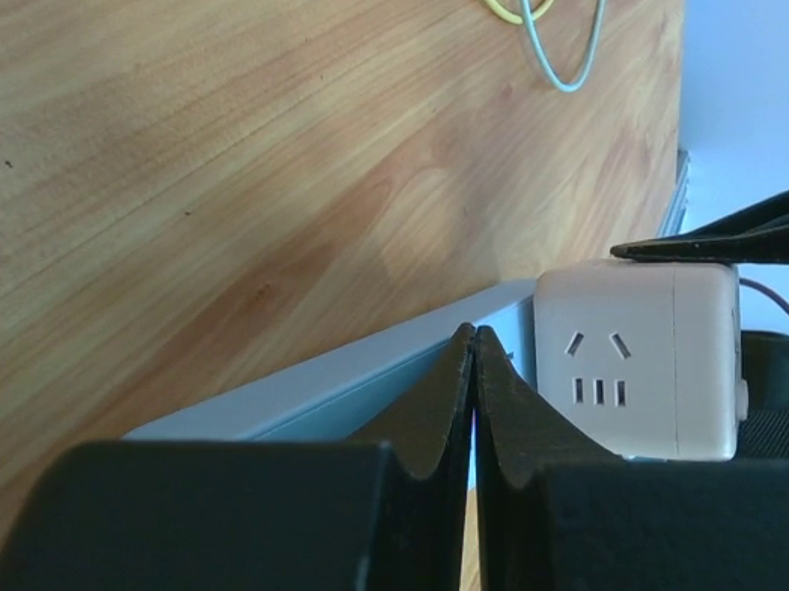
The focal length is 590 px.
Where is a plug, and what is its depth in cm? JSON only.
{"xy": [636, 339], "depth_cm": 16.7}
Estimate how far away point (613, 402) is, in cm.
17.2
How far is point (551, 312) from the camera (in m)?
0.178
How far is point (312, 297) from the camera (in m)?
0.140
